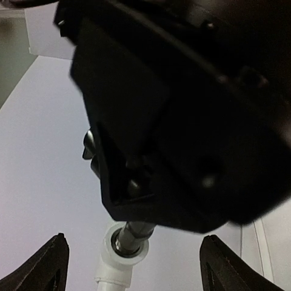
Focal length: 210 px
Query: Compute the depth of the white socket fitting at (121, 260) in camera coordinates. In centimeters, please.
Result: 14.9 centimeters
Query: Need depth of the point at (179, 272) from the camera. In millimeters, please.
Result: 492 millimeters
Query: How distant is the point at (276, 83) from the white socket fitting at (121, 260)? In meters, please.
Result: 0.161 meters
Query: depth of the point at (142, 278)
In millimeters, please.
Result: 467 millimeters
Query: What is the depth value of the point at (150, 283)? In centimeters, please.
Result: 46.3 centimeters
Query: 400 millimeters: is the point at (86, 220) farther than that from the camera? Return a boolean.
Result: True
